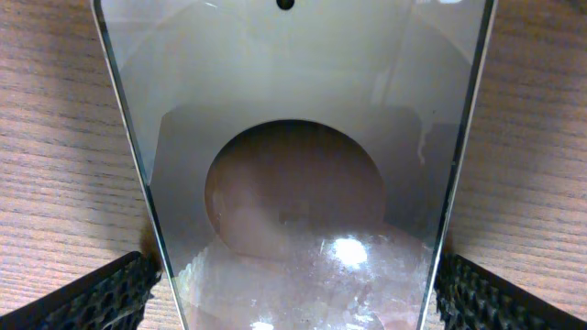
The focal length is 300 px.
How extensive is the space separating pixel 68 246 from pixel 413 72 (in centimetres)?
11.3

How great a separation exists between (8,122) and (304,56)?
0.08 m

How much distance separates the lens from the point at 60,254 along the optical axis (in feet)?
0.31

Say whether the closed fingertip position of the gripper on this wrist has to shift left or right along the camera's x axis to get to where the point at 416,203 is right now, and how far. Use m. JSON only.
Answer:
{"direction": "right", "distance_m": 0.033}

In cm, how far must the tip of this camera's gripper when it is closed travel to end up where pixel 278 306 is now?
1.4

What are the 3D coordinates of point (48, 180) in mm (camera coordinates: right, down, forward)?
(-71, 4, 84)

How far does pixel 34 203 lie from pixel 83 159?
24 millimetres

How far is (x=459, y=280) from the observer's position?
84 millimetres

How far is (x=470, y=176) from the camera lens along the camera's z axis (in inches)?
3.17

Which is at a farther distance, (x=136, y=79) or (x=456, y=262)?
(x=456, y=262)

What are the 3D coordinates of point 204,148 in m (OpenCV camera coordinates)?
(-0.023, -0.004, 0.074)

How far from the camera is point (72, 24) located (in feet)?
0.22

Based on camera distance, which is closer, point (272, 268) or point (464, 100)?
point (464, 100)

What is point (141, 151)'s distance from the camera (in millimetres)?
75

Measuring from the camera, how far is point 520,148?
0.08 m

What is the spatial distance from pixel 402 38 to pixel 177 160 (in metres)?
0.06

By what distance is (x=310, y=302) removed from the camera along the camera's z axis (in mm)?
96

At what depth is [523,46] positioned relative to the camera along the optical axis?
0.07 meters

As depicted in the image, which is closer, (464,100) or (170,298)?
(464,100)

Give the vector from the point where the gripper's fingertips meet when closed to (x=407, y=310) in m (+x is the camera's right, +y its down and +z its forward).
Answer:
(0.038, 0.014, 0.002)

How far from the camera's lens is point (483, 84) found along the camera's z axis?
70 mm

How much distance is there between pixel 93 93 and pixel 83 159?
20mm

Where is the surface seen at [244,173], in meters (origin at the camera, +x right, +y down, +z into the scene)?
(-0.013, 0.002, 0.077)

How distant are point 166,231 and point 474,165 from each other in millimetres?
88
